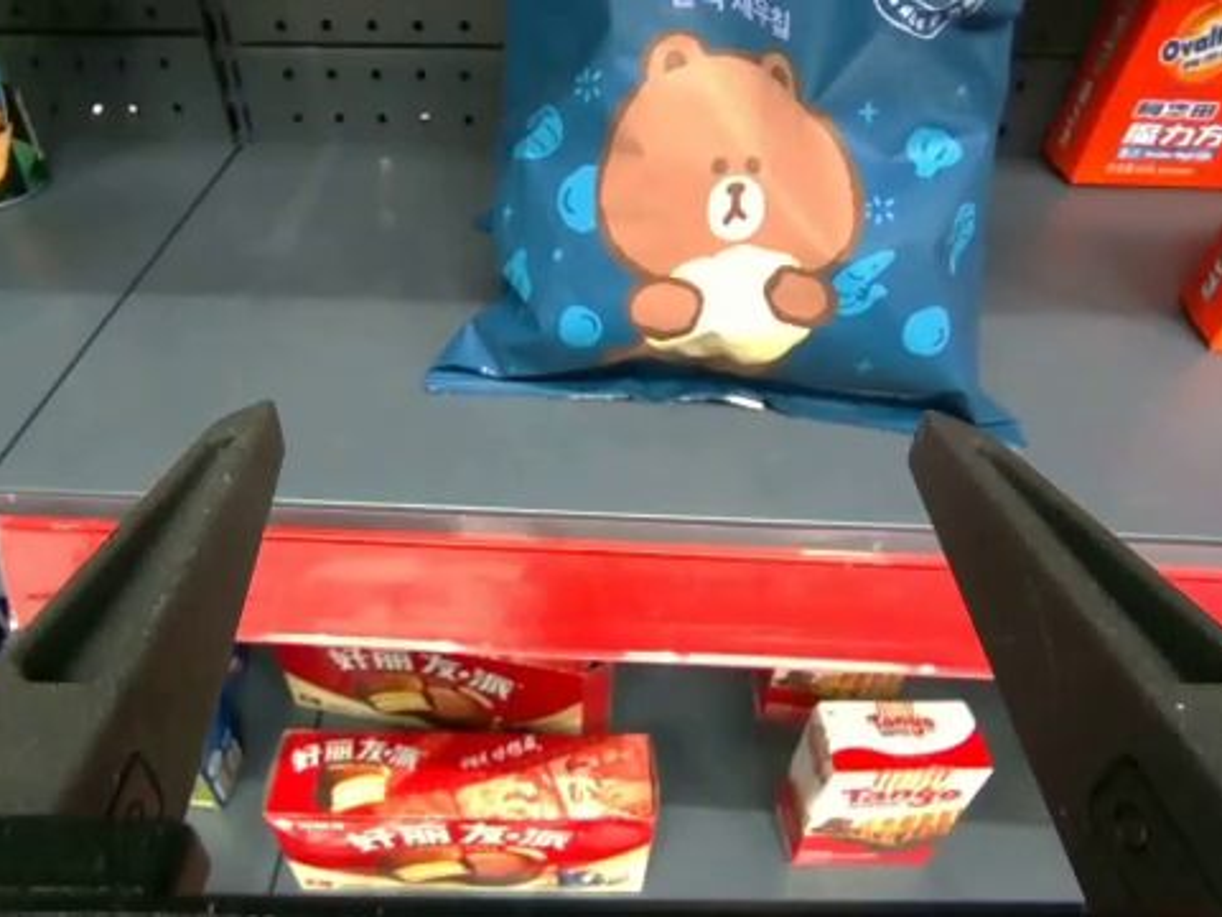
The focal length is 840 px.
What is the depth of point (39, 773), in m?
0.066
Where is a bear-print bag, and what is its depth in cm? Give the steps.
Position in the image: (747, 143)
Edge pixels: (492, 212), (983, 218)
Size in the image = sqrt((983 - 492)**2 + (218 - 212)**2) = 491 px
Physical size ~ 17.1 cm
Distance = focal length * physical size / size in the image = 840 * 17.1 / 491 = 29.3 cm
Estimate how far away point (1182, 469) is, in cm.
29.7
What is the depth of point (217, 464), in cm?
10.6
